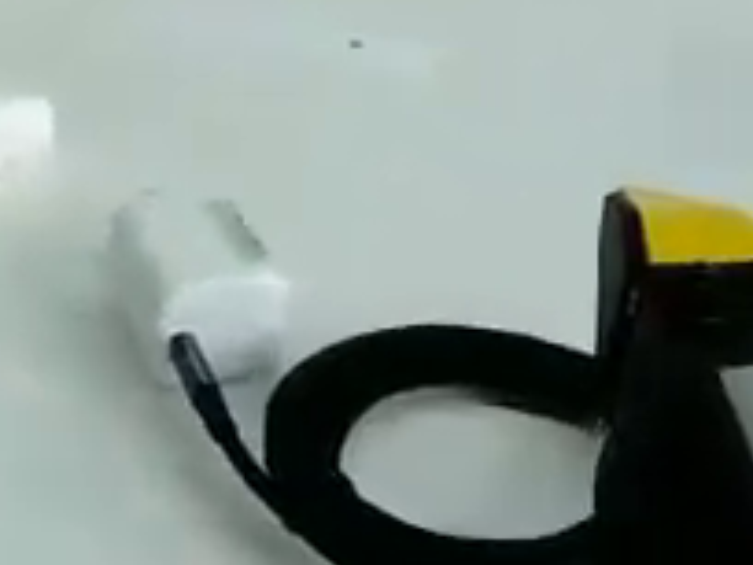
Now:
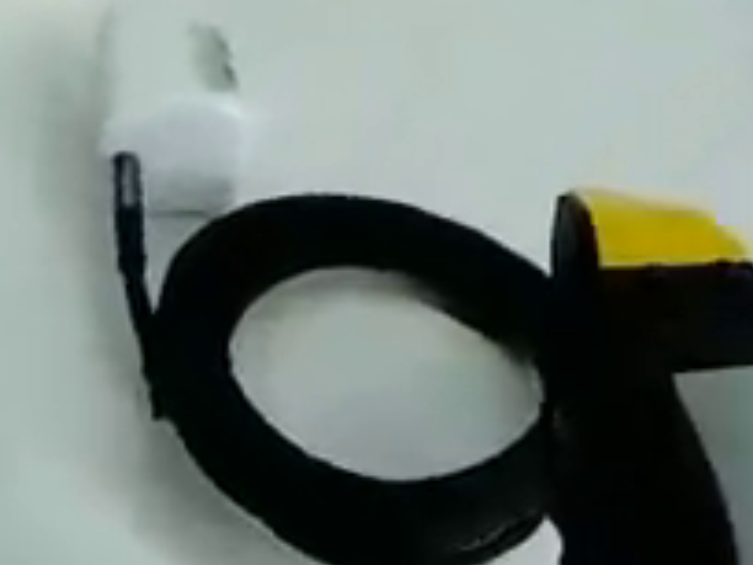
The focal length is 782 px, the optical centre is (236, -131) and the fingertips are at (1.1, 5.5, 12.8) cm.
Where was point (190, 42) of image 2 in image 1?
[212, 219]
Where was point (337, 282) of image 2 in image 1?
[410, 403]
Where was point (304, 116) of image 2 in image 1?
[319, 274]
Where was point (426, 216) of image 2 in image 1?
[478, 330]
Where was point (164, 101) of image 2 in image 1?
[208, 278]
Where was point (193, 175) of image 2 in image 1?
[241, 345]
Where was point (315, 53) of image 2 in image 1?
[305, 217]
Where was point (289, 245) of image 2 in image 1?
[363, 380]
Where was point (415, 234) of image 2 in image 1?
[474, 348]
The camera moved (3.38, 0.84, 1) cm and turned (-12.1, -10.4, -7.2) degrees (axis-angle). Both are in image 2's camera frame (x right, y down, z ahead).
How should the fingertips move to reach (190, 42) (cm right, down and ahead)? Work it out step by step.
In image 1: (212, 219)
Lens distortion: large, but it mostly cancels out here
Without the rotation = (212, 219) rotated by (12.1, 10.4, 7.2) degrees = (321, 40)
Parallax in x = 321 − 190 = 131 px
Pixels from centre = 321 − 236 = 85 px
Depth = (focal length × move right − pixels from centre × move ahead) / parallax = (782 × 3.38 − 85 × 1) / 131 = (2643.16 − 85) / 131 = 2558.16 / 131 = 19.5 cm
Right of the camera = (x − centre x) × depth / focal length = (190 − 236) × 19.5 / 782 = -1.1 cm
Down from the camera = (y − centre y) × depth / focal length = (42 − (-131)) × 19.5 / 782 = 4.3 cm
Offset = (right, down, depth) − fingertips = (-1.1, 4.3, 19.5) − (1.1, 5.5, 12.8) = (-2.2, -1.2, 6.7) cm
Between the fingers? no
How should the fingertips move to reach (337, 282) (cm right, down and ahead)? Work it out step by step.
In image 1: (410, 403)
Lens distortion: large, but it mostly cancels out here
Without the rotation = (410, 403) rotated by (12.1, 10.4, 7.2) degrees = (482, 231)
Parallax in x = 482 − 337 = 145 px
Pixels from centre = 482 − 236 = 246 px
Depth = (focal length × move right − pixels from centre × move ahead) / parallax = (782 × 3.38 − 246 × 1) / 145 = (2643.16 − 246) / 145 = 2397.16 / 145 = 16.5 cm
Right of the camera ≈ 2.4 cm
Down from the camera ≈ 9.7 cm
Offset = (right, down, depth) − fingertips = (2.4, 9.7, 16.5) − (1.1, 5.5, 12.8) = (1.3, 4.2, 3.7) cm
Between the fingers? no
